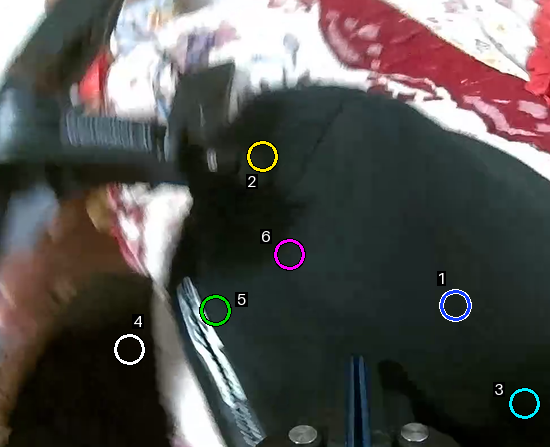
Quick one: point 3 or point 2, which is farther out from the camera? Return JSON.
{"result": "point 2"}

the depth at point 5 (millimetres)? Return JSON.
{"result_mm": 170}

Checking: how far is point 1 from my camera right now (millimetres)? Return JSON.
{"result_mm": 101}

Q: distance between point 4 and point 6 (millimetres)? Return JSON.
{"result_mm": 158}

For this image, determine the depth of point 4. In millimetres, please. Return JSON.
{"result_mm": 232}

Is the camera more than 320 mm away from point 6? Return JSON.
{"result": false}

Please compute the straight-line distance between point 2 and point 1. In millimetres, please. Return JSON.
{"result_mm": 125}

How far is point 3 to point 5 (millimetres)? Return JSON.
{"result_mm": 142}

